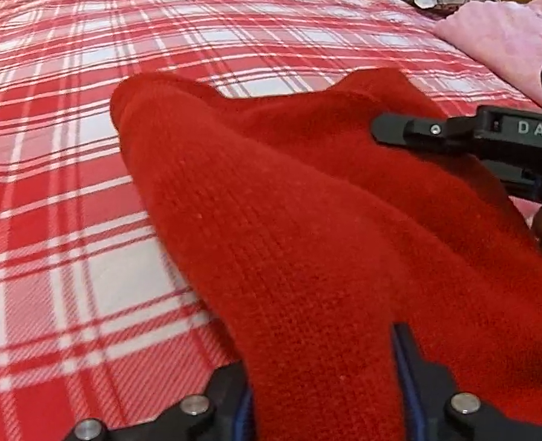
Query: Quick one: depth of the spot at 265,324 in cm? Number only.
Result: 10.5
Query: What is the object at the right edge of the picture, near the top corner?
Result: It is a piece of pink, soft-looking material.
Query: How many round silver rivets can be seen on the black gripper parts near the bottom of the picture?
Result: There are three round silver rivets near the bottom.
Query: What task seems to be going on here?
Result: Handling or folding a knit item
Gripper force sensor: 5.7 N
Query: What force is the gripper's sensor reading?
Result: The gripper's force sensor reads 5.7 N.
Query: From the red knit at pixel 341,263, how far is the spot at 31,372 in cm? Number only.
Result: 15.9
